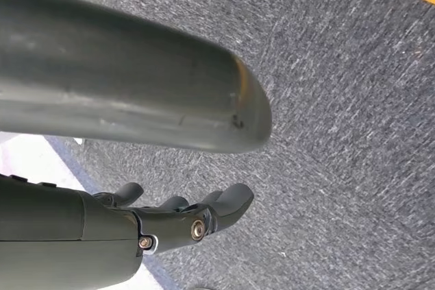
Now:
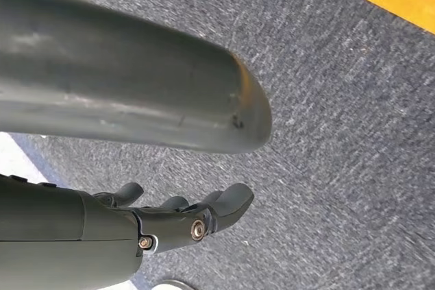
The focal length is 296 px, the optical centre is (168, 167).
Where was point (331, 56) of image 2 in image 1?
[380, 60]
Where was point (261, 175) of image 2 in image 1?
[300, 184]
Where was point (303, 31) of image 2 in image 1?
[349, 35]
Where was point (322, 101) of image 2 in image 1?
[369, 108]
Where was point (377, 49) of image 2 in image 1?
[434, 51]
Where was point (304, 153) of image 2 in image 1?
[348, 162]
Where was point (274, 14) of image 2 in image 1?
[316, 18]
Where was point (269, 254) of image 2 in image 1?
[308, 267]
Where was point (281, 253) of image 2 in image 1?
[321, 267]
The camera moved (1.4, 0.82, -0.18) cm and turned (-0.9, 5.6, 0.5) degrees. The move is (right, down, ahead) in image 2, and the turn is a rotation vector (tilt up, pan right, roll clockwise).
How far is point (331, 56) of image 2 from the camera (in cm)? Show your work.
Same point in image 1: (380, 60)
Lens distortion: small
With the camera's turn undone = (380, 60) rotated by (0.9, -5.6, -0.5) degrees = (339, 60)
Parallax in x = 339 - 331 = 8 px, too small to triangulate
Estimated depth: about 50.9 cm
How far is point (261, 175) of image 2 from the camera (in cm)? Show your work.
Same point in image 1: (300, 184)
Lens distortion: small
With the camera's turn undone = (300, 184) rotated by (0.9, -5.6, -0.5) degrees = (267, 178)
Parallax in x = 267 - 261 = 6 px, too small to triangulate
Estimated depth: about 65.8 cm
